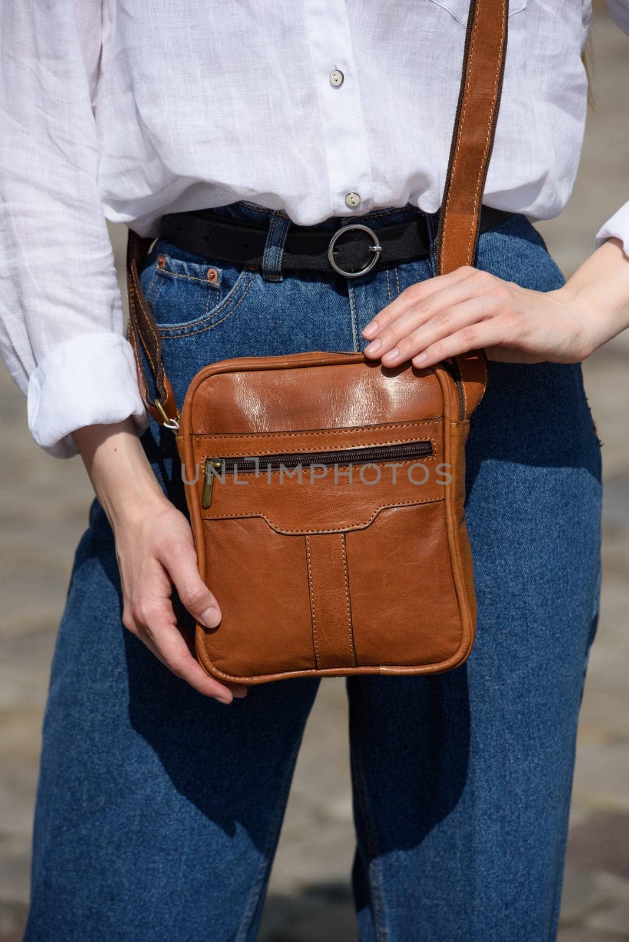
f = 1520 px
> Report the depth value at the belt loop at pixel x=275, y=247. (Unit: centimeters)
The camera is 111.4 centimeters from the belt loop at pixel x=275, y=247.
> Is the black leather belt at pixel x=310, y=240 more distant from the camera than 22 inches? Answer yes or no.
Yes
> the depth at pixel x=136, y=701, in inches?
I'd estimate 46.5 inches.
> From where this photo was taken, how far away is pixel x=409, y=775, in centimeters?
122.6 centimeters.
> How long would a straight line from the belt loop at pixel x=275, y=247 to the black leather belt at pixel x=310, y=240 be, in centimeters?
That's roughly 2.6 centimeters.
